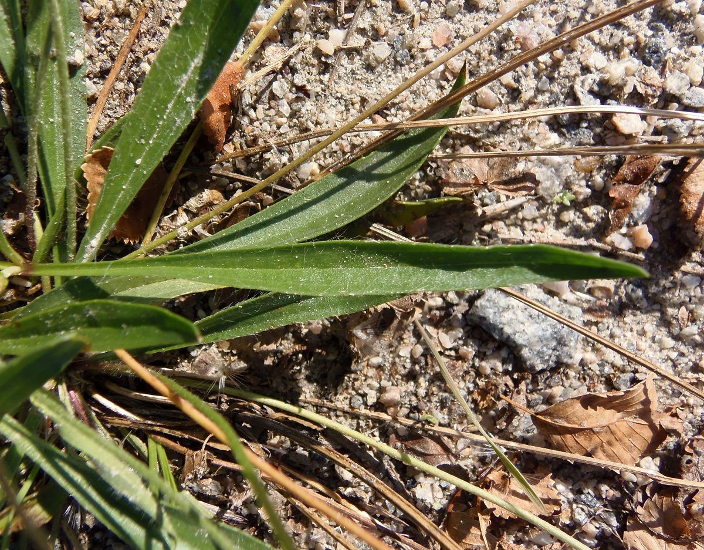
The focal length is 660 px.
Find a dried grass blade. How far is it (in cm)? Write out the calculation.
Pixel: (476, 422)
Edges: (413, 321), (544, 513)
Size in the image = √((544 − 413)² + (513 − 321)²) = 232 px
Physical size ≈ 4.5 cm
Distance from the camera = focal length × physical size ÷ size in the image = 660 × 4.5 ÷ 232 = 12.8 cm
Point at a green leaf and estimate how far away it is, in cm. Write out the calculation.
Pixel: (365, 265)
Edges: (34, 270), (640, 270)
Size in the image = 640 − 34 = 606 px
Physical size ≈ 9.9 cm
Distance from the camera = focal length × physical size ÷ size in the image = 660 × 9.9 ÷ 606 = 10.8 cm
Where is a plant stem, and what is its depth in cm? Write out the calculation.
Pixel: (172, 182)
Edges: (142, 244), (200, 120)
Size in the image = √((200 − 142)² + (244 − 120)²) = 137 px
Physical size ≈ 2.6 cm
Distance from the camera = focal length × physical size ÷ size in the image = 660 × 2.6 ÷ 137 = 12.5 cm
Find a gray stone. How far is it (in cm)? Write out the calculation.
Pixel: (528, 327)
Edges: (474, 302), (576, 350)
Size in the image = √((576 − 474)² + (350 − 302)²) = 113 px
Physical size ≈ 2.3 cm
Distance from the camera = focal length × physical size ÷ size in the image = 660 × 2.3 ÷ 113 = 13.4 cm
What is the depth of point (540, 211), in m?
0.14
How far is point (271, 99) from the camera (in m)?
0.13
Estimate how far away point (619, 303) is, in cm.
14.1
